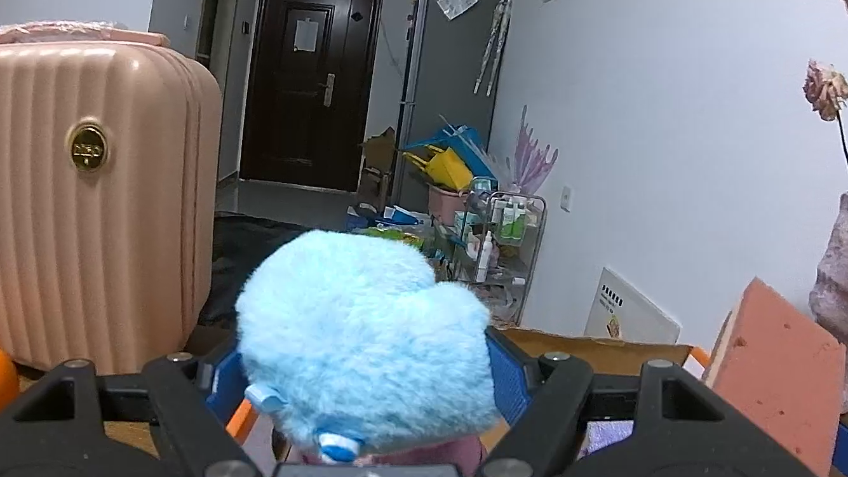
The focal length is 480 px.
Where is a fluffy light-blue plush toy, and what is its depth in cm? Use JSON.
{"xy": [361, 322], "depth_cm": 12.6}
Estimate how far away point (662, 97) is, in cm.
110.4
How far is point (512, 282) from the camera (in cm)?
196.2
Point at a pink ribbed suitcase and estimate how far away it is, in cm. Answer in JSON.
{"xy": [37, 201], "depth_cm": 24.0}
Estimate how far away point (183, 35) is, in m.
2.722
